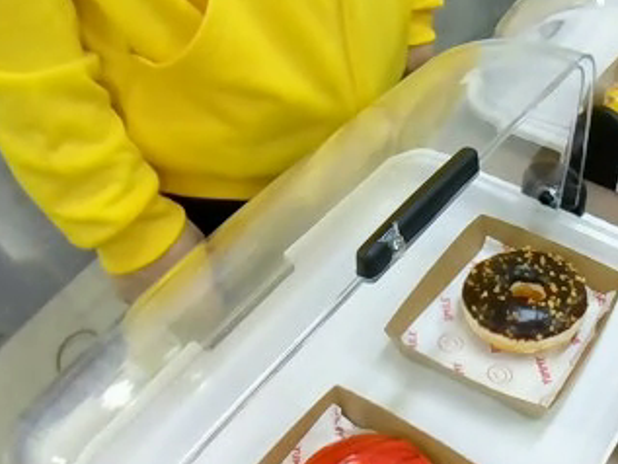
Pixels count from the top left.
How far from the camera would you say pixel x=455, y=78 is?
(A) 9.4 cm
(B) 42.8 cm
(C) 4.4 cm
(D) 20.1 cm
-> (B)
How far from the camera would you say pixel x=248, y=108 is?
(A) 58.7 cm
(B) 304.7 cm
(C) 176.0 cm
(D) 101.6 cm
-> (A)
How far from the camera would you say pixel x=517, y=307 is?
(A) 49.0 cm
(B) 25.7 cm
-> (A)
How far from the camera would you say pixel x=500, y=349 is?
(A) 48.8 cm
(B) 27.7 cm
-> (A)
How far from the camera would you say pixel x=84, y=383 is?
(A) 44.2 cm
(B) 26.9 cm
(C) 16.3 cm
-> (A)
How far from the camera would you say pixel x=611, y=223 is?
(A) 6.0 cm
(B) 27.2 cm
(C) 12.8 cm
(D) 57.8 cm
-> (D)
